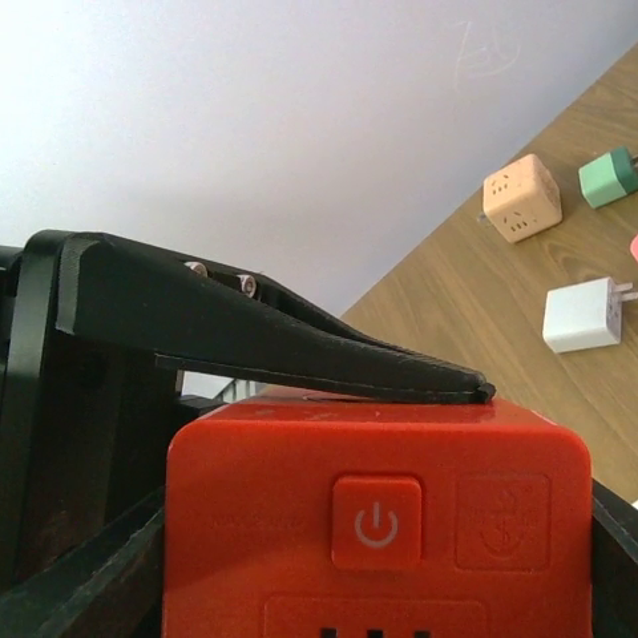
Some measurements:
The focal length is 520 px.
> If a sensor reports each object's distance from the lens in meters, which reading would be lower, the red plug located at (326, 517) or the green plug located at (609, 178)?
The red plug
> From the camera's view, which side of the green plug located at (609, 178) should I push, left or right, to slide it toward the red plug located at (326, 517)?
Right
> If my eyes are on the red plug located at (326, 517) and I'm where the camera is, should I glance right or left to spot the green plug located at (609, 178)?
Right
